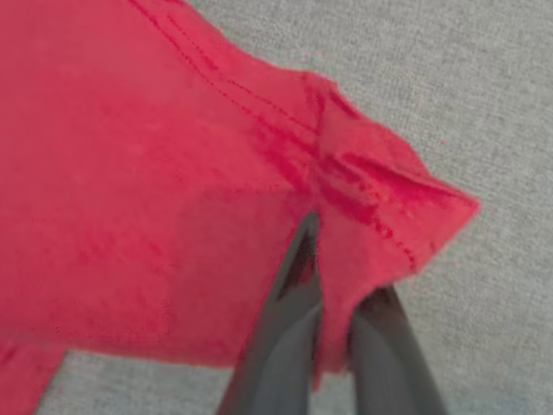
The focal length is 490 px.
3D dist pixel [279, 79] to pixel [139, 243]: 7.4 cm
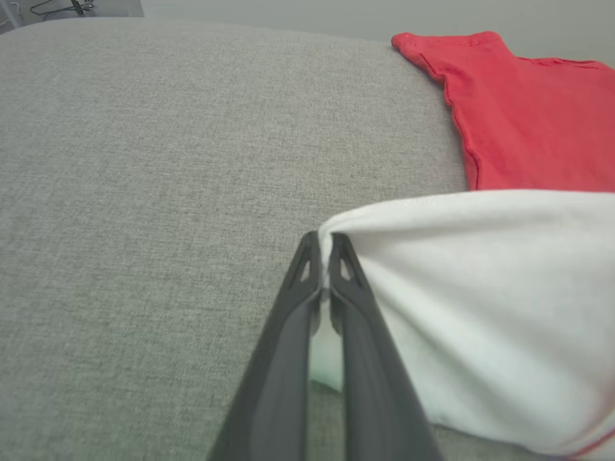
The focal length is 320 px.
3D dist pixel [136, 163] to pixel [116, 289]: 7.0 cm
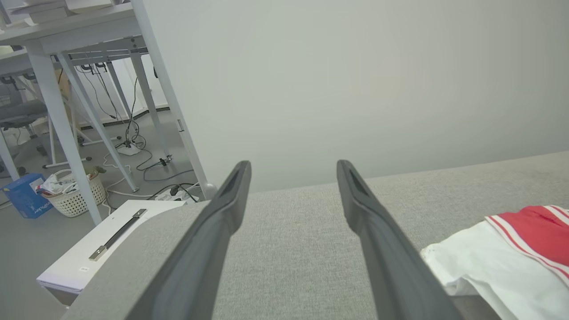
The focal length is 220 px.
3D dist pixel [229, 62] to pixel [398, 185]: 44.0 cm
